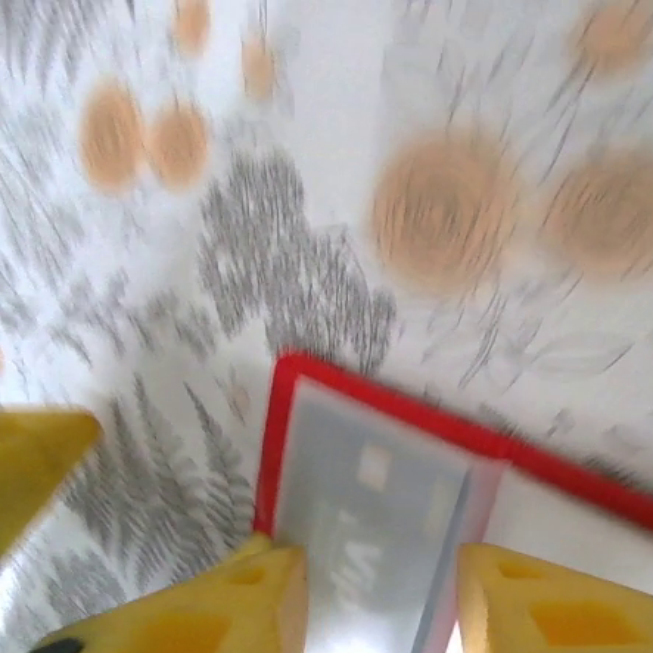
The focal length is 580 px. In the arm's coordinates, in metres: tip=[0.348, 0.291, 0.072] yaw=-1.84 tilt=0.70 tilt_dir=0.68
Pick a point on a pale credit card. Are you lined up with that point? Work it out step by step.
Pale credit card: at (357, 516)
Going straight down, the gripper lands at: (513, 486)
Offset right in the image: about -0.046 m
Offset up in the image: about -0.016 m
Image right, in the arm's axes = (cos(yaw), sin(yaw)) = (cos(-1.84), sin(-1.84)) = (-0.266, -0.964)
Image up, in the arm's axes = (-sin(yaw), cos(yaw)) = (0.964, -0.266)
Move = offset right * image right + offset up * image up = -0.046 * (-0.266, -0.964) + (-0.016) * (0.964, -0.266) = (-0.003, 0.049) m
Target = tip + move = (0.348, 0.291) + (-0.003, 0.049) = (0.345, 0.340) m
Length of the move = sqrt((-0.003)^2 + 0.049^2) = 0.049 m
Lined up (within 0.02 m)? 0.049 >= 0.02, so no
